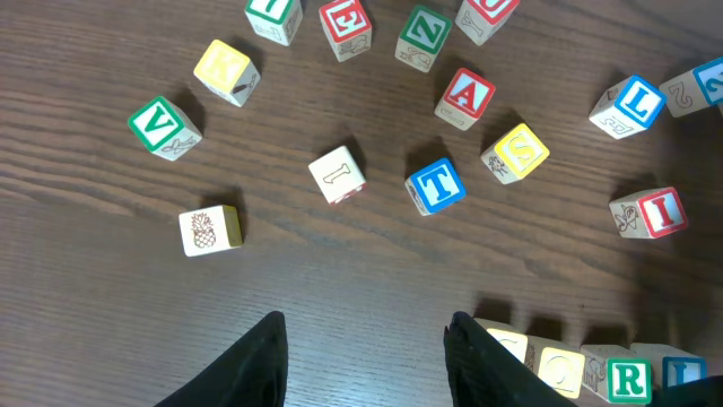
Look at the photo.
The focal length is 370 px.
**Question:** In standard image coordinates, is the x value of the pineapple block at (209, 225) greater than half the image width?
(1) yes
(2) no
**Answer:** 2

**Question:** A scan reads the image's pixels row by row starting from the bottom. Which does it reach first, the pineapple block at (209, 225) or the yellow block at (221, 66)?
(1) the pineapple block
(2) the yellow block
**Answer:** 1

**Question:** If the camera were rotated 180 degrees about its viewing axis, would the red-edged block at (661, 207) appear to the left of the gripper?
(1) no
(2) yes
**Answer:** 2

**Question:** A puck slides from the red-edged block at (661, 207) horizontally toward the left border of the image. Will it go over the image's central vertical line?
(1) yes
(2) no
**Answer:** 1

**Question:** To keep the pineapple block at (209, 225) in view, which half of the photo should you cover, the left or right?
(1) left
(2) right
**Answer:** 2

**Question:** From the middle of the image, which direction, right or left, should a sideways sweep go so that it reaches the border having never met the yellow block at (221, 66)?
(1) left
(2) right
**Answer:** 2

